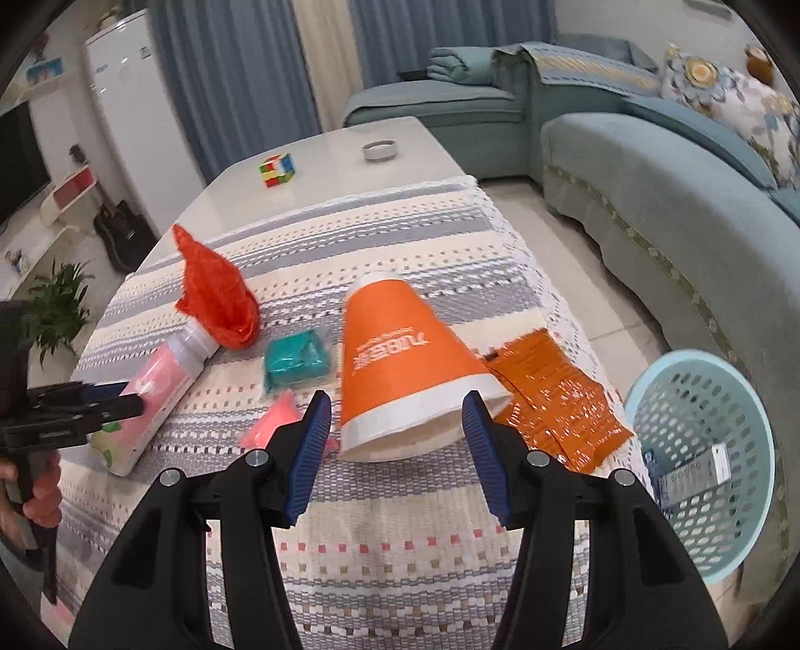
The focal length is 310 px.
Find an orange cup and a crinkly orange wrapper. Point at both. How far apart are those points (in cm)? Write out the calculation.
Orange cup: at (400, 370), depth ~ 16.5 cm
Crinkly orange wrapper: at (555, 405), depth ~ 16.9 cm
Offset in the image plane ~ 9.9 cm
Depth offset = 16.9 - 16.5 = 0.4 cm
Distance = sqrt(offset in the image plane**2 + depth offset**2) = sqrt(9.9**2 + 0.4**2) = 9.9 cm
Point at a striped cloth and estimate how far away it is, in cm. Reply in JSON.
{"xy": [400, 550], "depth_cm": 13.9}
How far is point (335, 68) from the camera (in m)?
1.466
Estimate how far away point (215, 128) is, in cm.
156.4
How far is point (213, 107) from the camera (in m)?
1.438
